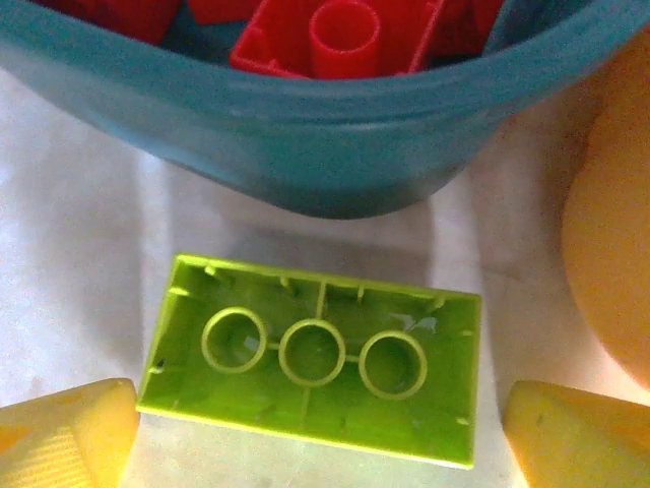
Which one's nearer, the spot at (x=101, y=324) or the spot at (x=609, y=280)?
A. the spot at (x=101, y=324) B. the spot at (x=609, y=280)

B.

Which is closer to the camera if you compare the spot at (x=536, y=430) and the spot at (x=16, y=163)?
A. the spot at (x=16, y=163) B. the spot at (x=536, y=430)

B.

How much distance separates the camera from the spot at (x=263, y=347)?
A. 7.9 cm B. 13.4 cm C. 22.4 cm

A.

